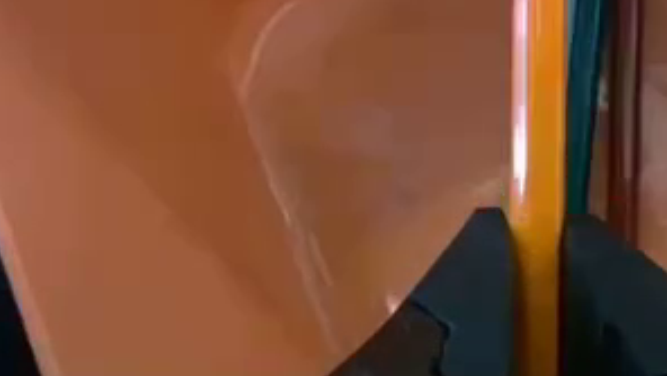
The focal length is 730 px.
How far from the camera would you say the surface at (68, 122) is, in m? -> ~0.145m.
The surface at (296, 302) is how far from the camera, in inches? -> ~7.3in.
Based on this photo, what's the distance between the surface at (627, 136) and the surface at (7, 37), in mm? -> ~127mm.
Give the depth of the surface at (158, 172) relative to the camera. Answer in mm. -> ~162mm.
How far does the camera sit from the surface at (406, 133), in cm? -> ~18.1cm.
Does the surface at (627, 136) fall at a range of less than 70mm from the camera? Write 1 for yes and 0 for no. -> 0
